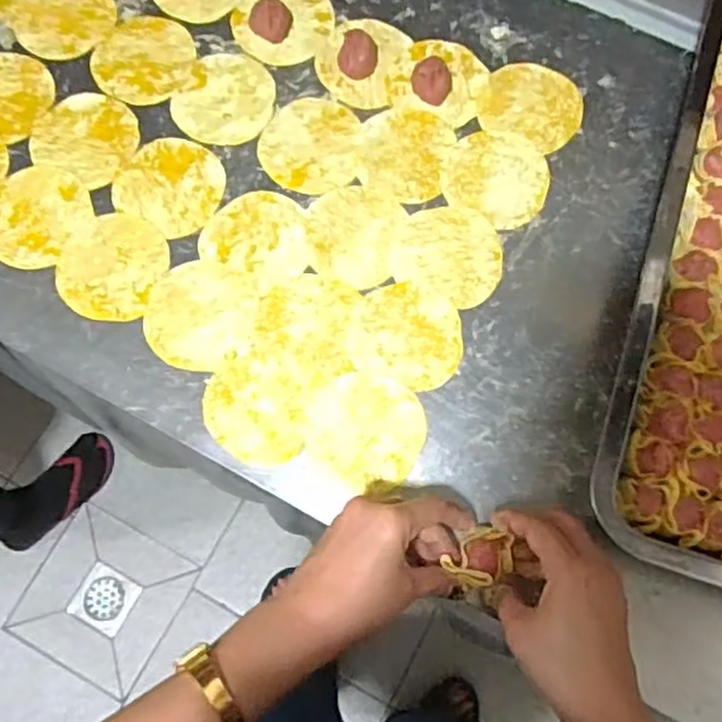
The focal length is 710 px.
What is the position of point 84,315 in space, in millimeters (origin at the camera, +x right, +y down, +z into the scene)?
(-202, -33, 516)

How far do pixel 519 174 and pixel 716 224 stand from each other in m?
0.15

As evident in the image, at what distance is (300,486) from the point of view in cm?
48.2

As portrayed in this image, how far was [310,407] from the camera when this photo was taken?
500mm

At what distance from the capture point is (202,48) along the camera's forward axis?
585 mm

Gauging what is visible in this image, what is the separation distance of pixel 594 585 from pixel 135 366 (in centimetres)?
33.7

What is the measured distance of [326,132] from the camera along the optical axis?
56.4 centimetres

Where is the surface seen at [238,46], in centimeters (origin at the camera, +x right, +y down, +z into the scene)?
(-10.2, -26.1, 58.6)

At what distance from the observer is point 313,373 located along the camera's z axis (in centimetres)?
50.7

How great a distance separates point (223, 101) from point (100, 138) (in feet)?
0.33

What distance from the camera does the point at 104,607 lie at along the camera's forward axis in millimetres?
1219

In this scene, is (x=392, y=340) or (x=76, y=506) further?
(x=76, y=506)

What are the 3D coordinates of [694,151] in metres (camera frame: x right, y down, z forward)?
(0.248, -0.156, 0.525)

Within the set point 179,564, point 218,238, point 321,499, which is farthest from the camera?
point 179,564

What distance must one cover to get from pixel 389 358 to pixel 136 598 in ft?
3.03

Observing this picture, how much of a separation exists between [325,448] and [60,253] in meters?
0.25

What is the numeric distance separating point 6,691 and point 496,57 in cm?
121.4

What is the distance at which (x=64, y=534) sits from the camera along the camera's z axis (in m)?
1.26

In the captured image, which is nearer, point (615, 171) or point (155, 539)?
point (615, 171)

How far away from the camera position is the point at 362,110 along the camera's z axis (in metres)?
0.57

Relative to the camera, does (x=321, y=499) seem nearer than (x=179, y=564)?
Yes

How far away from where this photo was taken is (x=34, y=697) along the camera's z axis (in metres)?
1.17

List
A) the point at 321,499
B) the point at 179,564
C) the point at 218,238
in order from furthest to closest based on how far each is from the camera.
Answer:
the point at 179,564 > the point at 218,238 > the point at 321,499
